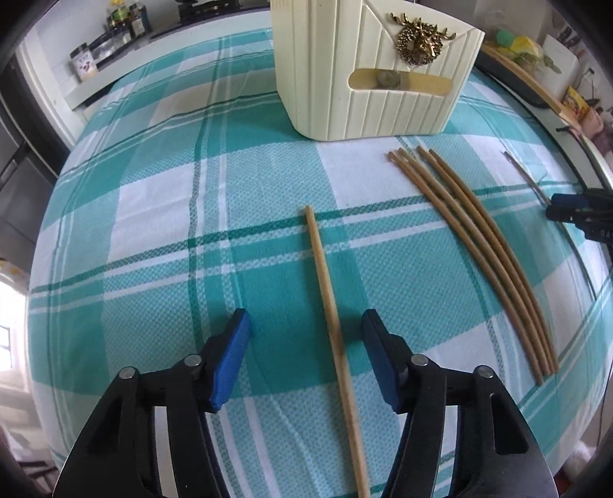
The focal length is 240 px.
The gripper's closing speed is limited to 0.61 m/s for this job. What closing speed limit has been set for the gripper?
The closing speed limit is 0.61 m/s.
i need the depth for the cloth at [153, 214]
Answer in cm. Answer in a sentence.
It's 15.0 cm away.
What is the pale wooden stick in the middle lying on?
It is lying on the teal and white checked tablecloth.
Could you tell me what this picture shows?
A black gripper with blue fingertips reaches over a table covered in teal and white checked fabric, with a pale wooden stick, a group of brown sticks and a cream-coloured ridged container on it.
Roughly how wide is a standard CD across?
A standard CD is about 12 centimetres across.
